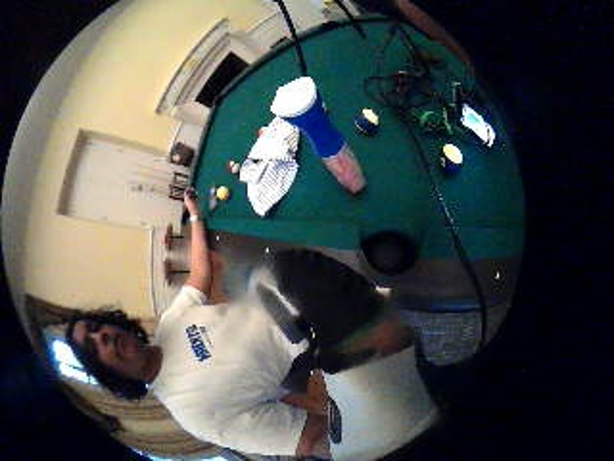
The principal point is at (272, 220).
Operator: Is the spot at [196, 344] or is the spot at [269, 133] the farther one from the camera?
Robot: the spot at [269, 133]
Operator: Camera-to-spot at [183, 294] range? (Unit: centimetres)
Robot: ~49.6 centimetres
Operator: The spot at [183, 294] and the spot at [269, 133]: distance? (Unit: centimetres)
Robot: ~68.5 centimetres
Operator: Is the spot at [210, 135] set back farther from the camera than the spot at [384, 166]?
Robot: yes
Operator: I'm wondering how far the spot at [227, 344] is from the spot at [196, 344]. (Unit: centimetres)
Robot: ~9.3 centimetres
